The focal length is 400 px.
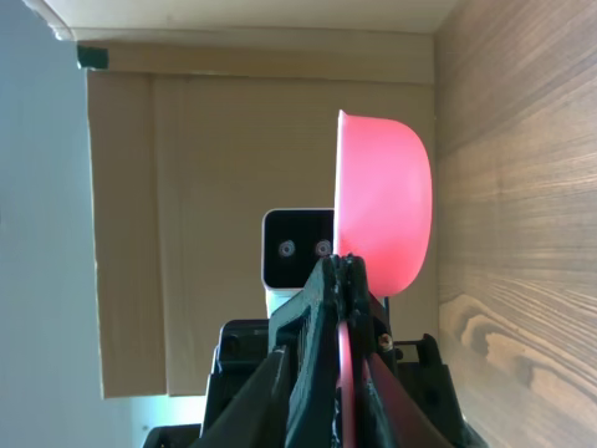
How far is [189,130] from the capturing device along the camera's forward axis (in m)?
0.842

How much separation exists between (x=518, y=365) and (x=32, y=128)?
261.4cm

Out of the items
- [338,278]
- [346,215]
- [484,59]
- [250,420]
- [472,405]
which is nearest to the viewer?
[250,420]

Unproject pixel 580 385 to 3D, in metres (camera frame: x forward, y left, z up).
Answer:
(0.440, -0.325, -0.186)

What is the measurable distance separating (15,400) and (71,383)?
318 mm

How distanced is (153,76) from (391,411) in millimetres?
888

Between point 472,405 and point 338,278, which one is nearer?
point 338,278

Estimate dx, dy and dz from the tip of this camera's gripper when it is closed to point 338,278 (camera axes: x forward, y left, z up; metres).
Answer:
(0.014, -0.005, 0.020)

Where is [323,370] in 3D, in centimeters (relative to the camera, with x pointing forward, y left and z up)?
(9.3, -0.6, -3.4)

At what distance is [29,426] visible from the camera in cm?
243.6

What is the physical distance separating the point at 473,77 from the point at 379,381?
74.0cm

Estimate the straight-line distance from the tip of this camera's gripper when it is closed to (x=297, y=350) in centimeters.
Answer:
5.5

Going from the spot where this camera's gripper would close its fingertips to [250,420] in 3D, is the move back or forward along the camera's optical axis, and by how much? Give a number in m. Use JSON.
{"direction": "back", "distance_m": 0.032}

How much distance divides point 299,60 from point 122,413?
2419mm

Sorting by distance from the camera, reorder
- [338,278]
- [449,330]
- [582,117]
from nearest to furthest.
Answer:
[338,278], [582,117], [449,330]

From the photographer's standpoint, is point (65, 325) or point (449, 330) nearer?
point (449, 330)

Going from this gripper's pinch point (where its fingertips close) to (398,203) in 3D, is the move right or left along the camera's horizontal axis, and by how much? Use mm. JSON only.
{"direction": "right", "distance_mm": 28}

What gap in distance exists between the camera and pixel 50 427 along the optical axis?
96.10 inches

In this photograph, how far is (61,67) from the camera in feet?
7.572

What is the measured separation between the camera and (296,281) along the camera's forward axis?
0.656 ft

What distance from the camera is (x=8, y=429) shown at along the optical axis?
243.1 cm

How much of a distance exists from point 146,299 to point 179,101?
0.416 meters

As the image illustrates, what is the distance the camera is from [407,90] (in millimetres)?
852

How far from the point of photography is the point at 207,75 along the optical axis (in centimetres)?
83.6

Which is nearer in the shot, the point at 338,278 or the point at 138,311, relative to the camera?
the point at 338,278

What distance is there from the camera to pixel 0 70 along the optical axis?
2292 millimetres

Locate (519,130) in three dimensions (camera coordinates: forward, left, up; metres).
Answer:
(0.555, -0.317, 0.134)
